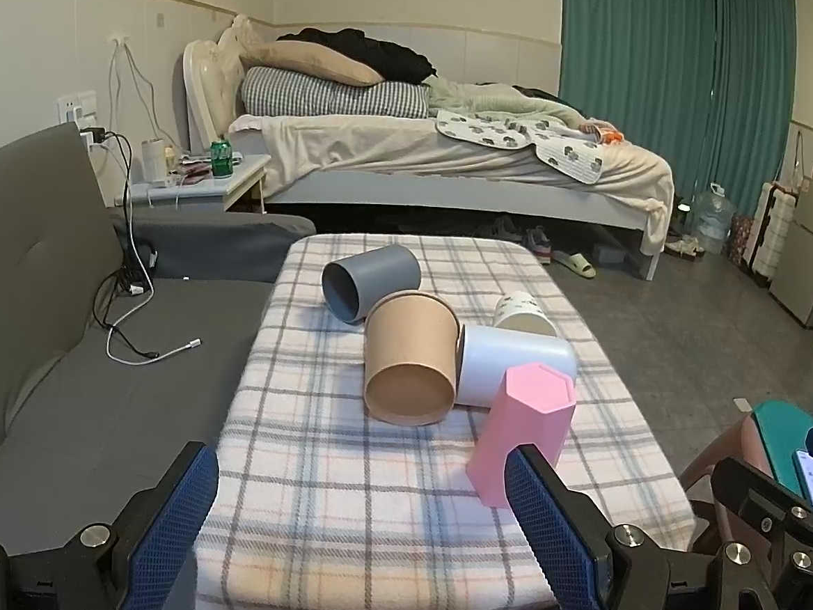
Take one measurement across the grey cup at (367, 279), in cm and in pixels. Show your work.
True span ~ 11.9 cm
Opposite edges: (327, 304), (412, 252)
Apparent span = sqrt((412 - 327)**2 + (304 - 252)**2) = 100 px
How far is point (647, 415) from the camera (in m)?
1.037
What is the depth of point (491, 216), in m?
1.983
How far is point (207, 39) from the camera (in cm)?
155.2
